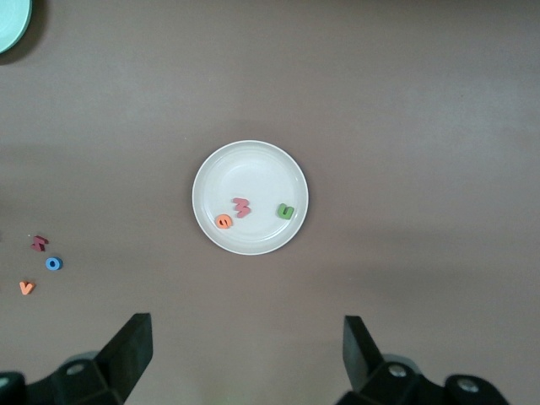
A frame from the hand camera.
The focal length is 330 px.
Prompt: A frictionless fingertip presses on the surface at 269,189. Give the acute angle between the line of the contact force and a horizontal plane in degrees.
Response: 88

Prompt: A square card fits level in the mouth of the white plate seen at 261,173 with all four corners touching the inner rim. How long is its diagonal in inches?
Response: 7

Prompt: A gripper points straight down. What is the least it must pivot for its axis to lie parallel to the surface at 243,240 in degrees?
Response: 72

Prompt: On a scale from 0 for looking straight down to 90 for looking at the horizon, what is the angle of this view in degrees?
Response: 9

